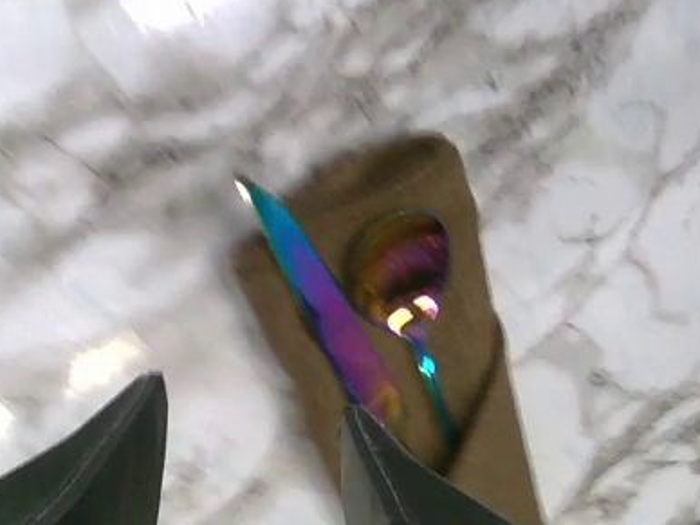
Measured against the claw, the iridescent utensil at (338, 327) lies right.
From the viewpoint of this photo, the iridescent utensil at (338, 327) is 10.0 inches away.
